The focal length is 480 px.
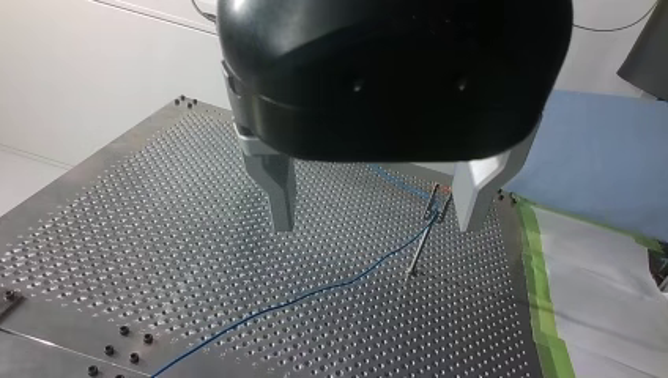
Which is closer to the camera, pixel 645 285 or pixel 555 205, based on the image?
pixel 645 285

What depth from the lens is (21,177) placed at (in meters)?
1.85

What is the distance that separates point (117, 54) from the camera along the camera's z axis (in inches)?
63.70

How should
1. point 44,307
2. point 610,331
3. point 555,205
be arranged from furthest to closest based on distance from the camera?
point 555,205, point 610,331, point 44,307

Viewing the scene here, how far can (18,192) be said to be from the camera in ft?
5.83

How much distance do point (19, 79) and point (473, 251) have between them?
1.74 meters

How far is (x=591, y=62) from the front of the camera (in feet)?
5.00

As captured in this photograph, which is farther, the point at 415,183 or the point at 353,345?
the point at 415,183

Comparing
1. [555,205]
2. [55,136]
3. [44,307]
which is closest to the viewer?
[44,307]

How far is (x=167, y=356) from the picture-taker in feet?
1.81

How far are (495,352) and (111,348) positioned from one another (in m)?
0.50

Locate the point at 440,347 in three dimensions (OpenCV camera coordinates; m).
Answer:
(0.139, 0.197, 0.660)

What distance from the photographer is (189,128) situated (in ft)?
3.34

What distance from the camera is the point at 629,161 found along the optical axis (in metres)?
1.28

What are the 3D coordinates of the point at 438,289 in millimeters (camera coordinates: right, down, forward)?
(158, 136, 763)

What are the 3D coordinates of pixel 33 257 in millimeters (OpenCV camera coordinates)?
(-398, 70, 625)

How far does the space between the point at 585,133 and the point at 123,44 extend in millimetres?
1461

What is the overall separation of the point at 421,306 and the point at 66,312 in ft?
1.55

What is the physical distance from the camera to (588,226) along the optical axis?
107.4cm

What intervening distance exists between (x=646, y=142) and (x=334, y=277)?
1.06 meters

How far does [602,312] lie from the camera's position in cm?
82.8

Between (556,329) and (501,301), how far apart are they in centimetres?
9.0

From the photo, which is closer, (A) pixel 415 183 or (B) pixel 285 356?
(B) pixel 285 356
